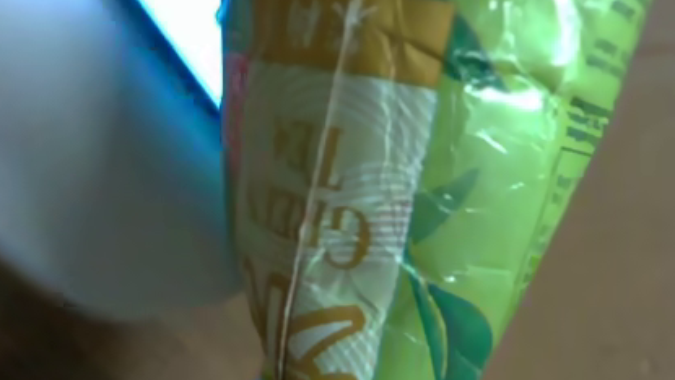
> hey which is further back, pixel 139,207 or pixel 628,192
pixel 628,192
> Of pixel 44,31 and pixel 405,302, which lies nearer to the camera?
pixel 405,302
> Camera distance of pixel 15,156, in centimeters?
10.7
